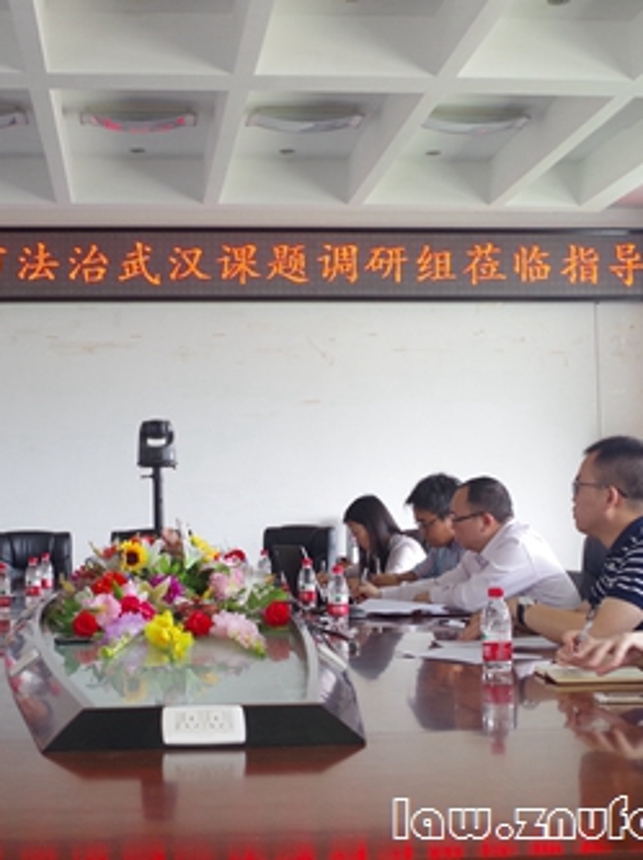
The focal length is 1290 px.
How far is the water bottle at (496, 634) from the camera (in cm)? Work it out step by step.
Endpoints: (493, 586), (499, 682)
Actual size ≈ 21.1 cm
Size in the image = √((499 - 493)² + (682 - 586)²) = 96 px
Depth = focal length × actual size / size in the image = 1290 × 21.1 / 96 = 283.5 cm
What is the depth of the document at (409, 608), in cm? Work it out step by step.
Endpoints: (354, 608), (448, 609)
Actual size ≈ 31.8 cm
Size in the image = √((448 - 354)² + (609 - 608)²) = 94 px
Depth = focal length × actual size / size in the image = 1290 × 31.8 / 94 = 436.4 cm
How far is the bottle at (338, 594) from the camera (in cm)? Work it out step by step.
Endpoints: (338, 560), (338, 627)
Actual size ≈ 19.5 cm
Size in the image = 627 - 560 = 67 px
Depth = focal length × actual size / size in the image = 1290 × 19.5 / 67 = 375.4 cm
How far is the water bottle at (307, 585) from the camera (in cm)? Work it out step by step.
Endpoints: (308, 556), (306, 610)
Actual size ≈ 18.4 cm
Size in the image = √((308 - 306)² + (610 - 556)²) = 54 px
Depth = focal length × actual size / size in the image = 1290 × 18.4 / 54 = 439.6 cm
